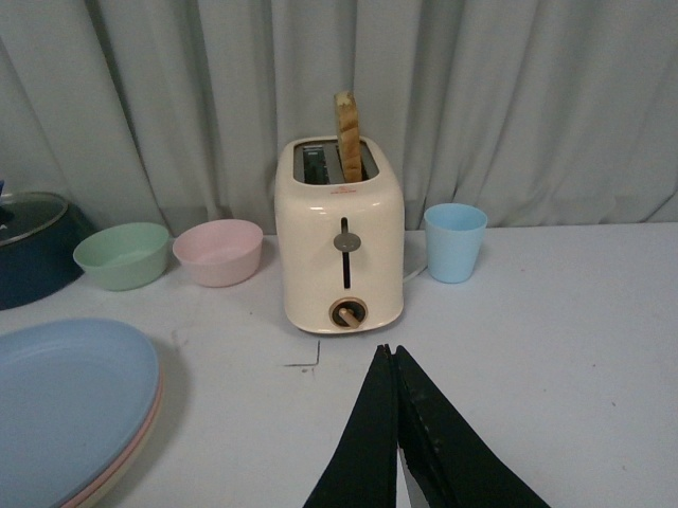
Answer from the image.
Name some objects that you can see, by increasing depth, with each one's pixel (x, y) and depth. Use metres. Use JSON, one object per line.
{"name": "cream toaster", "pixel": [341, 242], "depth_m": 0.375}
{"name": "blue plate", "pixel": [74, 394], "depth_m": 0.402}
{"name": "light blue cup", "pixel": [455, 232], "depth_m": 0.499}
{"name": "dark blue pot", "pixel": [40, 233], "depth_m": 0.520}
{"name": "glass pot lid", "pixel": [24, 215], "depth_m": 0.546}
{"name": "pink bowl", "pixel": [215, 253], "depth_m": 0.613}
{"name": "green bowl", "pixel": [128, 256], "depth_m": 0.614}

